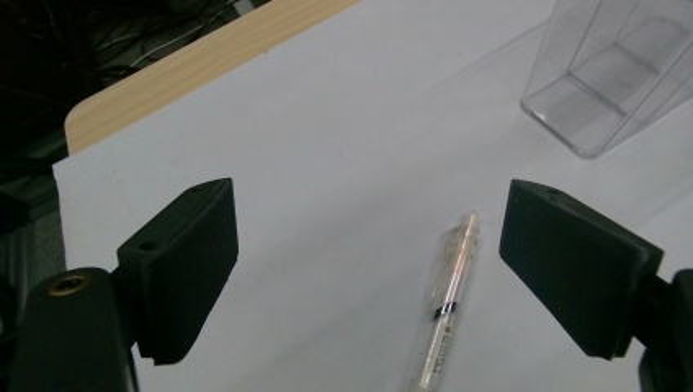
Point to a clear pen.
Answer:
[448, 307]

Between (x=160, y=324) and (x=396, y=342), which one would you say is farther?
(x=396, y=342)

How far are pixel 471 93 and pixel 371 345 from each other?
0.181 metres

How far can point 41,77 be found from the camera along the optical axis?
102.8 cm

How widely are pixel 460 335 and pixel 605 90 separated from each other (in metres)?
0.188

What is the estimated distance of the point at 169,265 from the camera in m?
0.070

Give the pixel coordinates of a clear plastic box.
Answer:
(608, 74)

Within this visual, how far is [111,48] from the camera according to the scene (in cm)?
142.3

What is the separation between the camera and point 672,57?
9.23 inches

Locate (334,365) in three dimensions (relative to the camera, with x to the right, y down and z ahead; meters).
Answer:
(-0.007, 0.089, 0.187)

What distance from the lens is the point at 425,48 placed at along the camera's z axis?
279mm

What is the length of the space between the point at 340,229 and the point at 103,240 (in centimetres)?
17.0

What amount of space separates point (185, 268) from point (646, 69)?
30.0cm

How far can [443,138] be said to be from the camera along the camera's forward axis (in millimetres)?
239

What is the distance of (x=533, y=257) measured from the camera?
93mm

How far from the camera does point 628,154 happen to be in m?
0.210

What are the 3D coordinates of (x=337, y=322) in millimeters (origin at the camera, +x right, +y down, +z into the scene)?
(-5, 70, 197)

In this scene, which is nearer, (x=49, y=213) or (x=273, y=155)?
(x=273, y=155)

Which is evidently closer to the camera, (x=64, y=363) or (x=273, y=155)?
(x=64, y=363)
